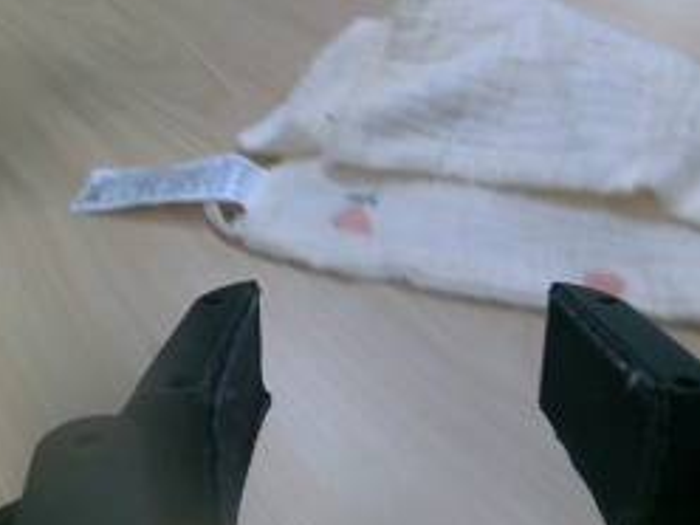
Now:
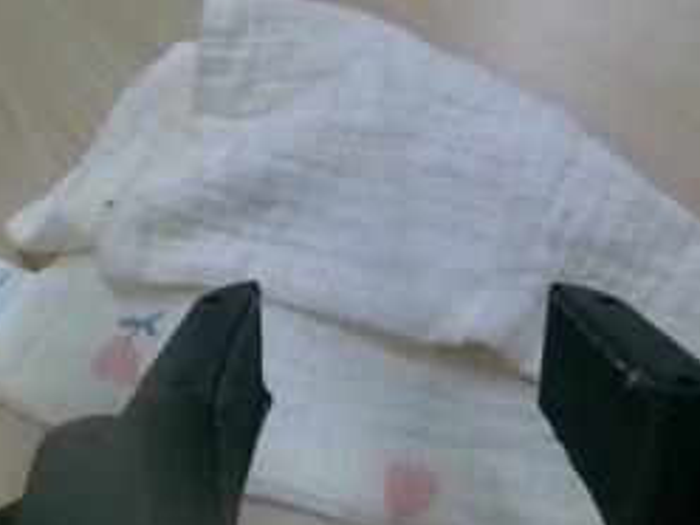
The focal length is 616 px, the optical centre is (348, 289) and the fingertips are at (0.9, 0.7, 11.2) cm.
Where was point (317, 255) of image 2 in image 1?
[502, 148]
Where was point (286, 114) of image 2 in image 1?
[469, 54]
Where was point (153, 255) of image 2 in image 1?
[374, 150]
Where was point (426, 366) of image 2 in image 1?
[600, 213]
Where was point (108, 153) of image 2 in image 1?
[314, 92]
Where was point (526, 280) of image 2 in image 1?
[676, 148]
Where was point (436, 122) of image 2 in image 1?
[589, 55]
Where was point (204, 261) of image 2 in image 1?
[415, 153]
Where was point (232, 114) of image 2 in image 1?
[421, 59]
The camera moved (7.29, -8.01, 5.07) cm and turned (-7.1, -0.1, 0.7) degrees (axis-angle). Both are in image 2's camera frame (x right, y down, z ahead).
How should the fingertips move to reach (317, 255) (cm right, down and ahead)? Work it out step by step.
In image 1: (502, 148)
Lens distortion: small
Without the rotation = (502, 148) rotated by (7.1, 0.1, -0.7) degrees = (507, 63)
Shift in y = 63 - 255 = -192 px
Pixels from centre = 63 - 289 = -226 px
Depth = (focal length * move down - pixels from centre * move ahead) / shift = (616 * (-8.01) - (-226) * 5.07) / (-192) = (-4934.16 - (-1145.82)) / (-192) = -3788.34 / (-192) = 19.7 cm
Right of the camera = (x - centre x) * depth / focal length = (317 - 348) * 19.7 / 616 = -1.0 cm
Down from the camera = (y - centre y) * depth / focal length = (255 - 289) * 19.7 / 616 = -1.1 cm
From the fingertips = (right, down, depth) - fingertips = (-1.0, -1.1, 19.7) - (0.9, 0.7, 11.2) = (-1.9, -1.8, 8.5) cm
Would the fingertips close on that exact spot? no
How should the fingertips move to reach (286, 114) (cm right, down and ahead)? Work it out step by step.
In image 1: (469, 54)
Lens distortion: small
Without the rotation = (469, 54) rotated by (7.1, 0.1, -0.7) degrees = (474, -40)
Shift in x = 474 - 286 = 188 px
Pixels from centre = 474 - 348 = 126 px
Depth = (focal length * move right - pixels from centre * move ahead) / shift = (616 * 7.29 - 126 * 5.07) / 188 = (4490.64 - 638.82) / 188 = 3851.82 / 188 = 20.5 cm
Right of the camera = (x - centre x) * depth / focal length = (286 - 348) * 20.5 / 616 = -2.1 cm
Down from the camera = (y - centre y) * depth / focal length = (114 - 289) * 20.5 / 616 = -5.8 cm
From the fingertips = (right, down, depth) - fingertips = (-2.1, -5.8, 20.5) - (0.9, 0.7, 11.2) = (-3.0, -6.5, 9.3) cm
Would the fingertips close on that exact spot? no
